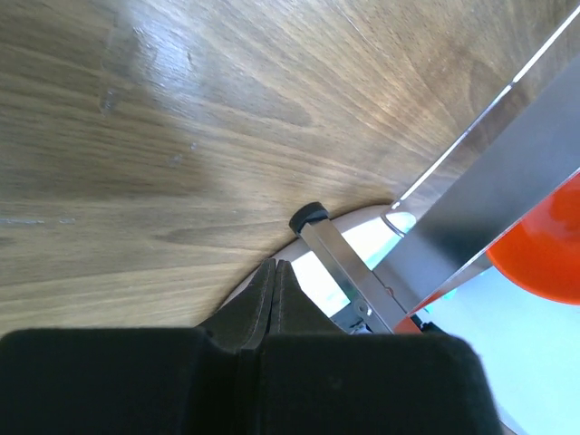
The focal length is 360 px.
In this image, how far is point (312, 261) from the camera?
0.236 m

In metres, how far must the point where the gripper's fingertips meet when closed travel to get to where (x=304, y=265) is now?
0.087

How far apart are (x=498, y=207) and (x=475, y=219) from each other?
11 millimetres

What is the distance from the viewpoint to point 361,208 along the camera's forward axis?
25.2cm

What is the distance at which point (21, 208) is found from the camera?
0.106 metres

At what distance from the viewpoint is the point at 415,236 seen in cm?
17.8

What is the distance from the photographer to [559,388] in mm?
770

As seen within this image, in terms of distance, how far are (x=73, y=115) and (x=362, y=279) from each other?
0.147m

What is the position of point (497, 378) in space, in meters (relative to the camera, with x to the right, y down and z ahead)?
(0.494, 0.376, 0.842)

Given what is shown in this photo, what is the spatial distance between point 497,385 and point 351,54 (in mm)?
965

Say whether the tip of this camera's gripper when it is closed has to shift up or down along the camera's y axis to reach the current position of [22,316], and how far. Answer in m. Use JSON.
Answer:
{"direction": "down", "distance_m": 0.020}

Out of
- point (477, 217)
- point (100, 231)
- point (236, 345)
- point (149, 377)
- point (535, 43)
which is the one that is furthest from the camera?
point (535, 43)

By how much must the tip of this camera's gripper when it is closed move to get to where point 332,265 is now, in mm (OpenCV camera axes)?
(28, 5, 45)

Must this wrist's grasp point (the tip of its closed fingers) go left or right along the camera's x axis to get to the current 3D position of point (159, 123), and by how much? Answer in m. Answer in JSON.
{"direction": "left", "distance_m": 0.035}

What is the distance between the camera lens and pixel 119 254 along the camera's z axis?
14.6cm

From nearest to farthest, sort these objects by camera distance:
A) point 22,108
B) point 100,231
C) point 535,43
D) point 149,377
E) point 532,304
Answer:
point 149,377 → point 22,108 → point 100,231 → point 535,43 → point 532,304

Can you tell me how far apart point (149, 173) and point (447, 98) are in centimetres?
16.6

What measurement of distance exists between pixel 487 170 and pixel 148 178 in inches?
5.36

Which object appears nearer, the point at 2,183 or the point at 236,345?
the point at 236,345

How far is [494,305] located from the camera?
857 millimetres

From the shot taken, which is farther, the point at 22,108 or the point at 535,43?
the point at 535,43

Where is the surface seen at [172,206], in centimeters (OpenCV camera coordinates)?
(-4.8, -0.6, 14.2)

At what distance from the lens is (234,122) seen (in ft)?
0.415

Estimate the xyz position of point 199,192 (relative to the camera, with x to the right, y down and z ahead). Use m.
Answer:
(-0.038, -0.012, 0.145)

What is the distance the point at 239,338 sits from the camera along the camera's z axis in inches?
2.78

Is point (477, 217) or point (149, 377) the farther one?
point (477, 217)

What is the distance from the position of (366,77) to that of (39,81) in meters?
0.115
